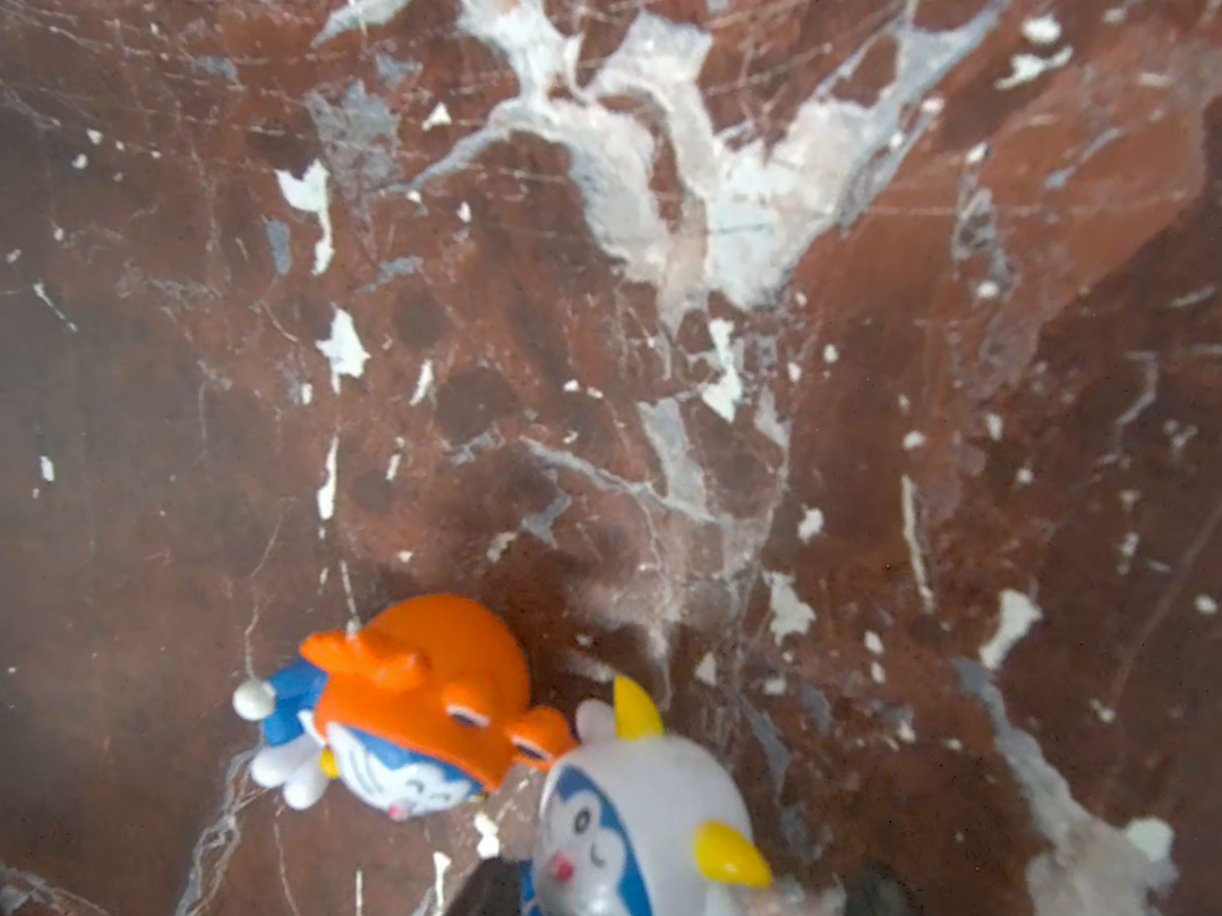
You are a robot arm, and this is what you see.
**Question:** For the orange-hooded figurine at (x=394, y=713) to reach the location of the white-hooded figurine at (x=650, y=859), what distances along the camera's left/right, up/down and forward/back are needed? Give it in centimetres.
**Answer:** right 3.3 cm, down 1.4 cm, back 0.8 cm

**Question:** Would the orange-hooded figurine at (x=394, y=713) turn out too wide for fingers spreading to 1 cm? (Y/N)
**Answer:** Y

